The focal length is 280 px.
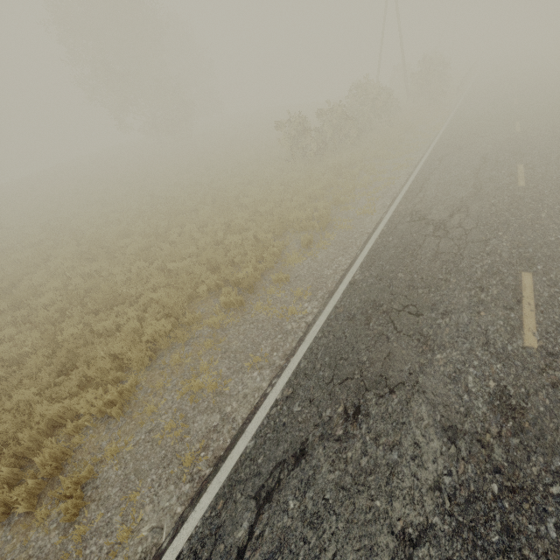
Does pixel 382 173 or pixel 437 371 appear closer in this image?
pixel 437 371

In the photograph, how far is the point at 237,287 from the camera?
325 inches

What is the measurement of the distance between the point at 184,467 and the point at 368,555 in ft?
9.43

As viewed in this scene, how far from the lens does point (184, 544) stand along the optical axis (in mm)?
3604

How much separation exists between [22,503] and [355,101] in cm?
2407

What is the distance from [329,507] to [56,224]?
1989cm

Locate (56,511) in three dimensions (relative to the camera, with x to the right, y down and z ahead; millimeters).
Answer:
(-3465, 3587, 4340)

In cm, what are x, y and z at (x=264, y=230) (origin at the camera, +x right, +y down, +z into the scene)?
(-59, -191, 1080)

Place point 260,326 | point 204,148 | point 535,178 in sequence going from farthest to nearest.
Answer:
point 204,148 > point 535,178 > point 260,326

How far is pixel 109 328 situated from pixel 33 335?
225cm

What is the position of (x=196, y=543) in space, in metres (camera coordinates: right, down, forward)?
(-1.07, 3.37, 3.58)

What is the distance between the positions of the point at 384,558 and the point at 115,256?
12.3m

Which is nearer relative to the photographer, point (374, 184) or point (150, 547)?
point (150, 547)

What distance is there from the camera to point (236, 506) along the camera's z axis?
3.81 metres

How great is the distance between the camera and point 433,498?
3.43m

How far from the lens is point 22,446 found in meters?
5.10

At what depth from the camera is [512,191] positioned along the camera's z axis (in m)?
9.23

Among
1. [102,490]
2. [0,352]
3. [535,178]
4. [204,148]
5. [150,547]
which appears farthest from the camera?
[204,148]

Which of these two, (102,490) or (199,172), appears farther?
(199,172)

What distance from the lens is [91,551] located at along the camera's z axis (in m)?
3.86

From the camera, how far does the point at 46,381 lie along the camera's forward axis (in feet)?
21.1
